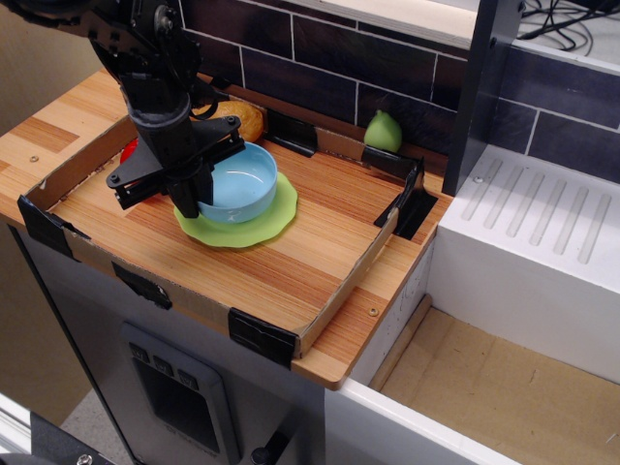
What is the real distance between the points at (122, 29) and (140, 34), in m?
0.018
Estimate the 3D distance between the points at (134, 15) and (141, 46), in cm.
1.8
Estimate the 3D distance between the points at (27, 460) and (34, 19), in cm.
20.3
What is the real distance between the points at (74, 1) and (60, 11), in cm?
0.7
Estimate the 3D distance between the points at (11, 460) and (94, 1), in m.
0.199
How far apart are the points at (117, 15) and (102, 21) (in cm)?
1.4
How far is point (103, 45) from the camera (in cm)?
31.3
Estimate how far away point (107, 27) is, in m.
0.279
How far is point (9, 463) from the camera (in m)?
0.252
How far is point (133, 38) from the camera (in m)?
0.294
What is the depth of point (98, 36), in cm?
29.7
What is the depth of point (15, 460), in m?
0.253
